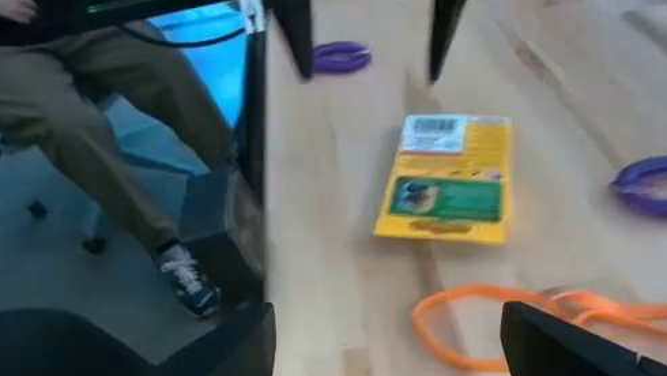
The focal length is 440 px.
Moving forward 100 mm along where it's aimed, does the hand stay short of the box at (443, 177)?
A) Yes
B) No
A)
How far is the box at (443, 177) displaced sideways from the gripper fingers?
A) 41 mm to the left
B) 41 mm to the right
B)
